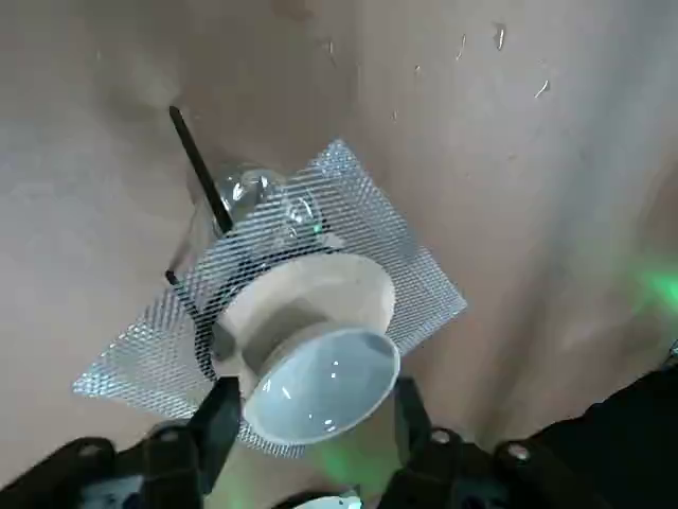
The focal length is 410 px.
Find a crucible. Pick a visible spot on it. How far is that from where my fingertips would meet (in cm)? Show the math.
Where the fingertips would meet: pixel (319, 393), depth ≈ 15.6 cm
Crucible: pixel (318, 366), depth ≈ 14.9 cm
Forward = object depth − fingertip depth = 14.9 − 15.6 = -0.7 cm
Right of the fingertips ≈ 0.0 cm
Down from the fingertips ≈ -1.2 cm
Straight-line distance = √(forward² + right² + down²) = √((-0.7)² + 0.0² + (-1.2)²) = 1.4 cm
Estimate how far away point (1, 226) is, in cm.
21.7
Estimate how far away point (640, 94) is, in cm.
37.8
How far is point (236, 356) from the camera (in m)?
0.160
